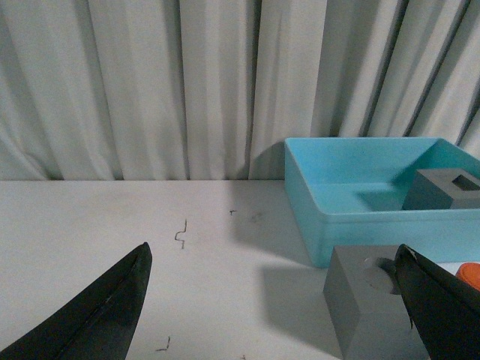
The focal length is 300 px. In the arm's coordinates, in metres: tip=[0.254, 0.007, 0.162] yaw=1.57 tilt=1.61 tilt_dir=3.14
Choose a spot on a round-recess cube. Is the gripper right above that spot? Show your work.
Round-recess cube: pixel (371, 307)
Spot straight below the gripper: below the picture
Error right in the picture: about 0.119 m
Error up in the picture: about 0.109 m
Picture right, in the arm's axes = (cos(yaw), sin(yaw)) = (cos(1.57), sin(1.57)) = (0.001, 1.000)
Picture up, in the arm's axes = (-sin(yaw), cos(yaw)) = (-1.000, 0.001)
Move = error right * picture right + error up * picture up = 0.119 * (0.001, 1.000) + 0.109 * (-1.000, 0.001) = (-0.109, 0.119) m
Goal = tip + move = (0.254, 0.007) + (-0.109, 0.119) = (0.145, 0.126) m
Distance to move = sqrt((-0.109)^2 + 0.119^2) = 0.161 m
Lined up (within 0.02 m)? 0.161 >= 0.02, so no
